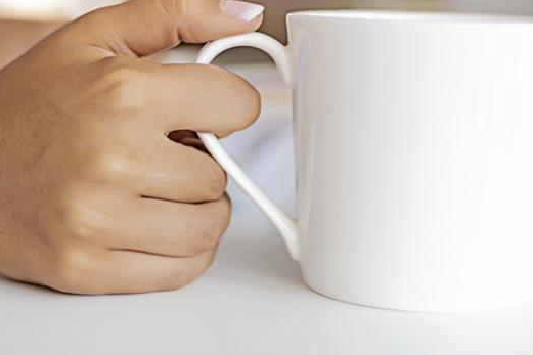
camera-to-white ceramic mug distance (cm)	42.2
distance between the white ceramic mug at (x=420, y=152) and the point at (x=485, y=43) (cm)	3.6
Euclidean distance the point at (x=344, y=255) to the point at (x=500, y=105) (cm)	6.4
